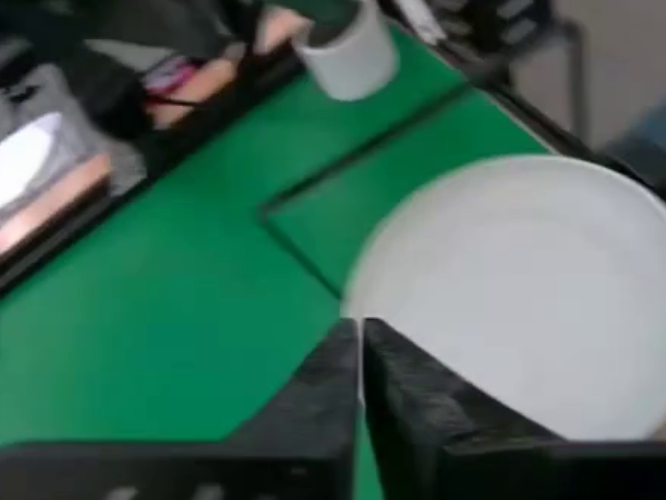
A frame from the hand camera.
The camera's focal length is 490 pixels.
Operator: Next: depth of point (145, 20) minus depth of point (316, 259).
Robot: -270 mm
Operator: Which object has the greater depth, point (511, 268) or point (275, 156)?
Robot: point (275, 156)
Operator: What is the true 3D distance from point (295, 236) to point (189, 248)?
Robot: 149 mm
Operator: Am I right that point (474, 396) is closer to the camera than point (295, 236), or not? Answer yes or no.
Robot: yes
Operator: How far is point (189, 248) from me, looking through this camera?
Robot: 581 mm
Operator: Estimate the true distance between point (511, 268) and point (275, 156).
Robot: 361 mm
